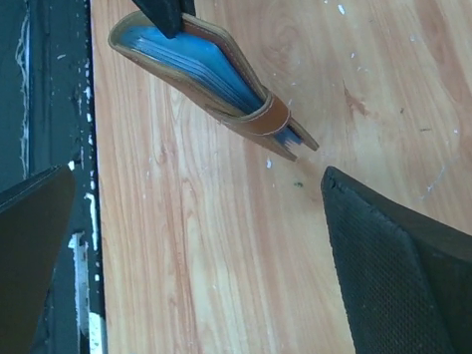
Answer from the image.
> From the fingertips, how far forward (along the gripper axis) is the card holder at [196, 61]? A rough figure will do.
6 centimeters.
